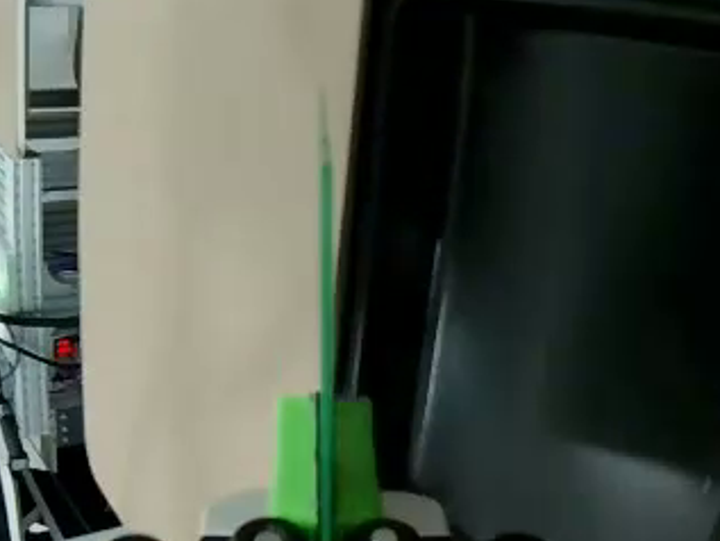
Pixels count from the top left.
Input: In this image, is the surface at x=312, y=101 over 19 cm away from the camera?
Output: yes
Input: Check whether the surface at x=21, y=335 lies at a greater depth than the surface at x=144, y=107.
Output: yes
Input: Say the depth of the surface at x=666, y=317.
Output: About 18.4 cm from the camera.
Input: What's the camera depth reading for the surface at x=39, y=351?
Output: It's about 154.3 cm away.
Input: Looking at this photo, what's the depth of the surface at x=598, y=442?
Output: Roughly 20.5 cm.
